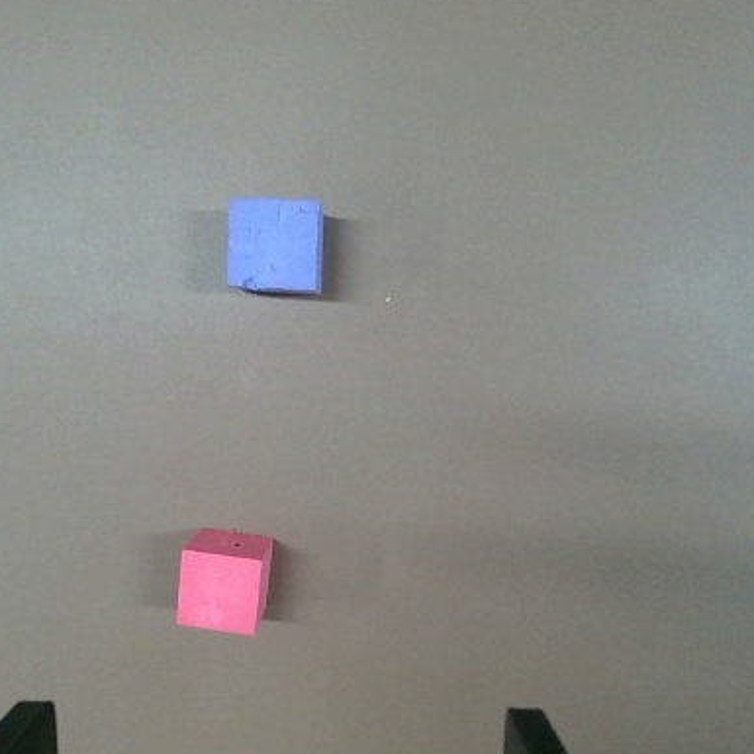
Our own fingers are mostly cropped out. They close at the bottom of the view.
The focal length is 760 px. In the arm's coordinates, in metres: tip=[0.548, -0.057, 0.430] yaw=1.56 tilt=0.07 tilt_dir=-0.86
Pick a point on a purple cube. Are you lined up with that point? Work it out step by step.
Purple cube: at (277, 247)
Where the gripper would land: (346, 468)
Gap right in the picture ~ -0.043 m
Gap up in the picture ~ 0.160 m
Picture right, in the arm's axes = (cos(yaw), sin(yaw)) = (cos(1.56), sin(1.56)) = (0.011, 1.000)
Picture up, in the arm's axes = (-sin(yaw), cos(yaw)) = (-1.000, 0.011)
Move = gap right * picture right + gap up * picture up = -0.043 * (0.011, 1.000) + 0.160 * (-1.000, 0.011) = (-0.160, -0.041) m
New position = tip + move = (0.548, -0.057) + (-0.160, -0.041) = (0.388, -0.098) m
Length of the move = sqrt((-0.160)**2 + (-0.041)**2) = 0.165 m
Lined up (within 0.02 m)? 0.165 >= 0.02, so no
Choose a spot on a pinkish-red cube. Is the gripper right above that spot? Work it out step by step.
Pinkish-red cube: at (226, 580)
Where the gripper would land: (346, 468)
Gap right in the picture ~ -0.087 m
Gap up in the picture ~ -0.074 m
Picture right, in the arm's axes = (cos(yaw), sin(yaw)) = (cos(1.56), sin(1.56)) = (0.011, 1.000)
Picture up, in the arm's axes = (-sin(yaw), cos(yaw)) = (-1.000, 0.011)
Move = gap right * picture right + gap up * picture up = -0.087 * (0.011, 1.000) + (-0.074) * (-1.000, 0.011) = (0.073, -0.088) m
New position = tip + move = (0.548, -0.057) + (0.073, -0.088) = (0.621, -0.145) m
Length of the move = sqrt(0.073**2 + (-0.088)**2) = 0.114 m
Lined up (within 0.02 m)? 0.114 >= 0.02, so no
